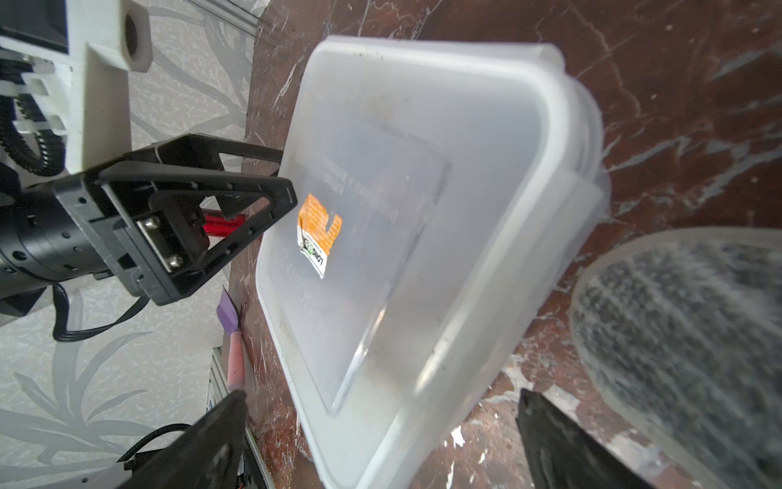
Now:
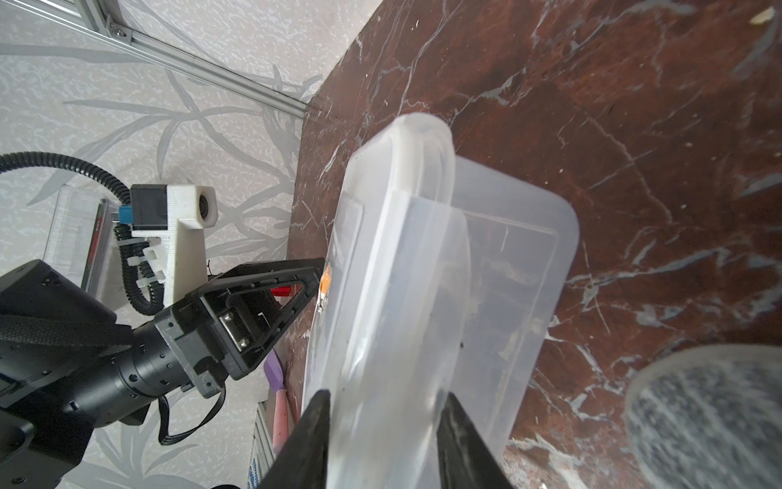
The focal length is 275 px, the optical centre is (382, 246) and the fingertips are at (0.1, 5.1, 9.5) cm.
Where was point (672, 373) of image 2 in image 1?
[621, 260]
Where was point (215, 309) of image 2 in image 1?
[130, 208]
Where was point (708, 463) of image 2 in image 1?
[641, 337]
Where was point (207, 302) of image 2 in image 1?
[116, 197]
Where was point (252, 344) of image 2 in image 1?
[188, 266]
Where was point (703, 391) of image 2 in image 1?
[649, 270]
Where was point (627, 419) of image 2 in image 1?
[572, 311]
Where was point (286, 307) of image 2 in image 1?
[242, 225]
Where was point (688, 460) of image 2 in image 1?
[624, 338]
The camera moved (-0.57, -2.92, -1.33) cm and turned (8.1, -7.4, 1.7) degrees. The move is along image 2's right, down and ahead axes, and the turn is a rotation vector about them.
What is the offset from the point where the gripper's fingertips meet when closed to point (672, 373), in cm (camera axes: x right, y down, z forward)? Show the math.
Same point in image 1: (621, 260)
Lens distortion: small, but non-square pixels can throw off triangulation
Estimated depth ~ 10.4 cm
Right of the camera ~ 11.0 cm
Down from the camera ~ 4.5 cm
Offset = (right, down, depth) - fingertips = (11.0, 4.5, 10.4) - (0.1, 5.1, 9.5) = (10.9, -0.6, 0.9) cm
Between the fingers? no
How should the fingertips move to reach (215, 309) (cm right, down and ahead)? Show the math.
Same point in image 1: (130, 208)
Lens distortion: small, but non-square pixels can throw off triangulation
Estimated depth ~ 18.9 cm
Right of the camera ~ -11.4 cm
Down from the camera ~ 4.0 cm
Offset = (right, down, depth) - fingertips = (-11.4, 4.0, 18.9) - (0.1, 5.1, 9.5) = (-11.5, -1.1, 9.4) cm
Between the fingers? no
